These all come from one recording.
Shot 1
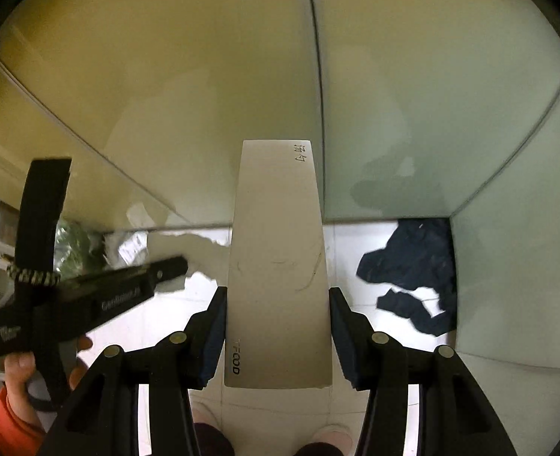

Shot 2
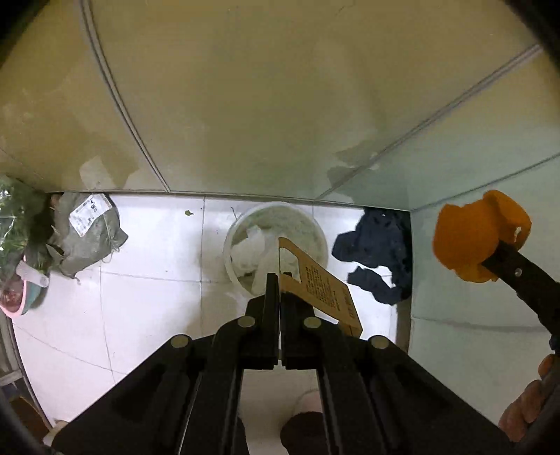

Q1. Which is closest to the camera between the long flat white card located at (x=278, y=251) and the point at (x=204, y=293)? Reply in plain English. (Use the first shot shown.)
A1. The long flat white card located at (x=278, y=251) is closer.

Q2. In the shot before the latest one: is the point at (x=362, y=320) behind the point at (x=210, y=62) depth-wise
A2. no

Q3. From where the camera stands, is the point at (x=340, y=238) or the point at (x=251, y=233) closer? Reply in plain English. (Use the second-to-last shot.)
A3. That would be the point at (x=251, y=233).

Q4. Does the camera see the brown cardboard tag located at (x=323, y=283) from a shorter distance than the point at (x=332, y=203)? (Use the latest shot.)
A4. yes

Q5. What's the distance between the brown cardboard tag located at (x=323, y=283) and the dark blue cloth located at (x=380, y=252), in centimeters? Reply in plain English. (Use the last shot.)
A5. Roughly 50.2 cm in a straight line.

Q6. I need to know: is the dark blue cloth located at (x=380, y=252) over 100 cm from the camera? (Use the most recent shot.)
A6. no

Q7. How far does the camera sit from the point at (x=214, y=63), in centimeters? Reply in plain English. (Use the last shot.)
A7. It's about 13.4 cm away.

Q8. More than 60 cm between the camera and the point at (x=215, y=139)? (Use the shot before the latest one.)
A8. no

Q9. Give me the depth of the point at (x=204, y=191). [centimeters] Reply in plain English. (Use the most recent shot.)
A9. I'd say 45.2 cm.

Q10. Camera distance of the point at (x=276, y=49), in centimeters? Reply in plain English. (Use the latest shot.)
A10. Estimated at 12.4 cm.

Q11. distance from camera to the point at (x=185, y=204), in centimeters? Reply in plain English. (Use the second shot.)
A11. 44.9 cm from the camera.

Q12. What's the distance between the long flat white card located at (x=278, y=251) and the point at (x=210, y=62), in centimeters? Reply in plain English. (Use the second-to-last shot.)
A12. 16.8 cm or so.

